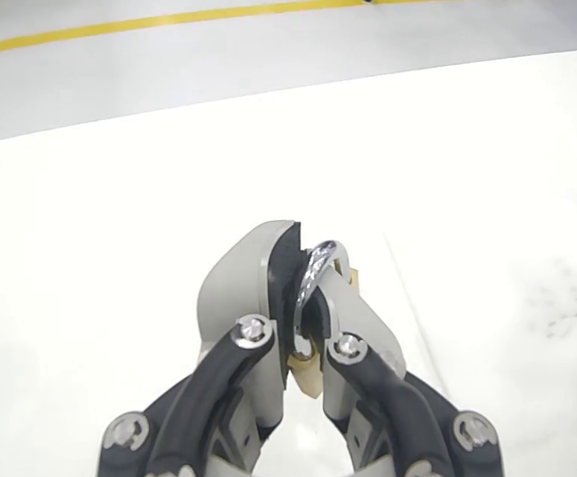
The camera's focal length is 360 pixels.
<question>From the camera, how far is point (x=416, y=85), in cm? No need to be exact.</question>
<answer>The depth is 43 centimeters.</answer>
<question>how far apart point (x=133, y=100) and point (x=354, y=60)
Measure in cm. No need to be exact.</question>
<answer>Best guess: 98 centimeters.</answer>
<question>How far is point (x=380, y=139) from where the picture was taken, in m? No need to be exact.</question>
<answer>Point (x=380, y=139) sits about 0.38 meters away.</answer>
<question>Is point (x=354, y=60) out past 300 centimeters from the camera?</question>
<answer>No</answer>
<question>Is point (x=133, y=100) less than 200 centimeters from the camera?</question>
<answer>Yes</answer>
